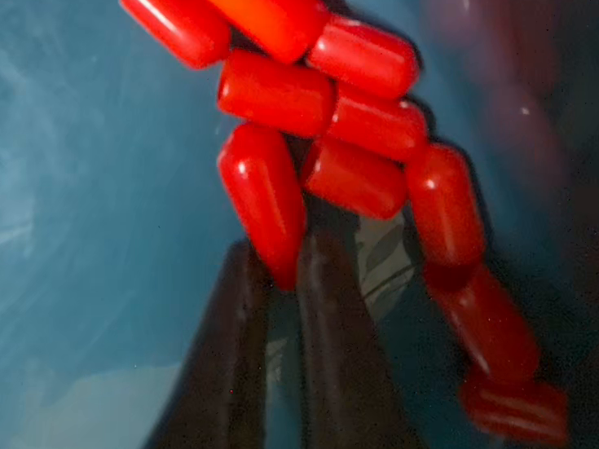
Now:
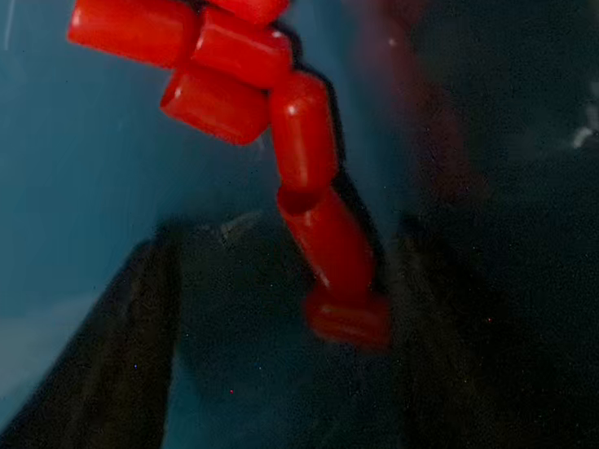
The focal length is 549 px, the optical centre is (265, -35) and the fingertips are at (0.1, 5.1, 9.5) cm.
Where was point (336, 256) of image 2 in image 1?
[494, 338]
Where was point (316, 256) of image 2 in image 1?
[473, 338]
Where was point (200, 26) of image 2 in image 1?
[335, 101]
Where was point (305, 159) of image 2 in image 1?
[450, 234]
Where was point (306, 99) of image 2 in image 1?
[444, 172]
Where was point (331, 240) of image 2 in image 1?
[487, 321]
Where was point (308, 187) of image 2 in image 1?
[457, 263]
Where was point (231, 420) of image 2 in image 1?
out of view
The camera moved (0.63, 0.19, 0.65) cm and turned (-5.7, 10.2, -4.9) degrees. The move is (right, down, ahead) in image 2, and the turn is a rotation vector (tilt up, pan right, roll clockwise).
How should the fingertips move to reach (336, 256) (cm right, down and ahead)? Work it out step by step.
Match in image 1: (494, 338)
Lens distortion: small, but non-square pixels can throw off triangulation
Depth ≈ 10.7 cm
Right of the camera ≈ 1.4 cm
Down from the camera ≈ 5.3 cm
Offset = (right, down, depth) − fingertips = (1.4, 5.3, 10.7) − (0.1, 5.1, 9.5) = (1.3, 0.2, 1.2) cm
If I closed now, would that point be between the fingertips? maybe
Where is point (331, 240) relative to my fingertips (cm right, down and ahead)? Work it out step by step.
Match in image 1: (487, 321)
Lens distortion: small, but non-square pixels can throw off triangulation
Depth ≈ 10.6 cm
Right of the camera ≈ 1.3 cm
Down from the camera ≈ 5.0 cm
Offset = (right, down, depth) − fingertips = (1.3, 5.0, 10.6) − (0.1, 5.1, 9.5) = (1.2, -0.1, 1.1) cm
If I closed now, would that point be between the fingertips? maybe
